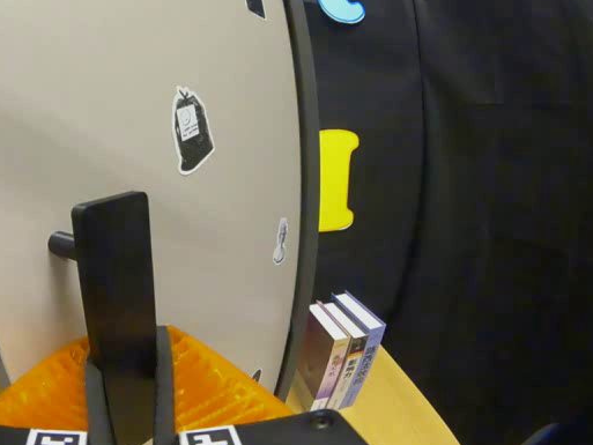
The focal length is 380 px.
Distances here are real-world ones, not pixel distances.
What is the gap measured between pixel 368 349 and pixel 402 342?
77.4 centimetres

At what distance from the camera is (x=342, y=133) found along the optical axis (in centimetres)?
110.1

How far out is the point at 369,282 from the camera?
4.275ft

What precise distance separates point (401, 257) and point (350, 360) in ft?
2.314

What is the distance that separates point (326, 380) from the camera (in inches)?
26.73

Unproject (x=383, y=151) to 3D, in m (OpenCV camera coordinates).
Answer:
(0.286, -0.235, 1.170)

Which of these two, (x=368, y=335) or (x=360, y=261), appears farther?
(x=360, y=261)

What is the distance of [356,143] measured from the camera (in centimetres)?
112.7

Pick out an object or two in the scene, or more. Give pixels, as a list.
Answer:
- flat black bar handle [116, 306]
- cream-white flat cabinet door [102, 64]

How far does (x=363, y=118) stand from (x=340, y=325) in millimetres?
709

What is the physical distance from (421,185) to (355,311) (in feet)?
2.235

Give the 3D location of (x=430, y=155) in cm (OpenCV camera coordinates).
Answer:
(47.2, -22.7, 122.1)

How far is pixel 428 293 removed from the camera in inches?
49.90

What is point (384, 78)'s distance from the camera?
3.638ft

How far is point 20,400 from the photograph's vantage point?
3.13 inches

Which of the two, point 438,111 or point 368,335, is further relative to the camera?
point 438,111

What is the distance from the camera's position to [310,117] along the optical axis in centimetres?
39.9
